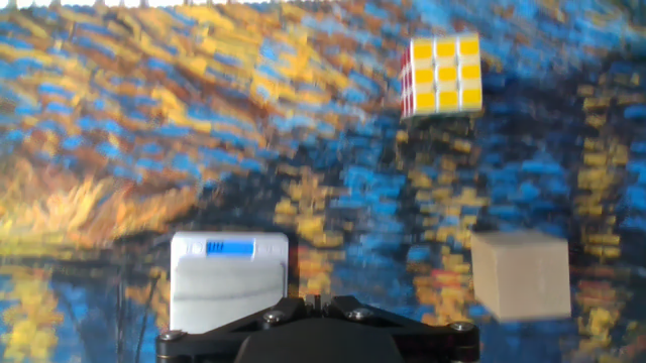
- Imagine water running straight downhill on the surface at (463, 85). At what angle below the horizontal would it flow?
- 1 degree.
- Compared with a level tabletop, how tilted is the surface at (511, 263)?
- 2 degrees.
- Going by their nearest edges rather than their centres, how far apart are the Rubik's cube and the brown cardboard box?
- 10.8 cm.
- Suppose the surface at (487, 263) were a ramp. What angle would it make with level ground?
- 89 degrees.
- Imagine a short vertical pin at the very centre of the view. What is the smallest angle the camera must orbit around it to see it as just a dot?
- 3 degrees.
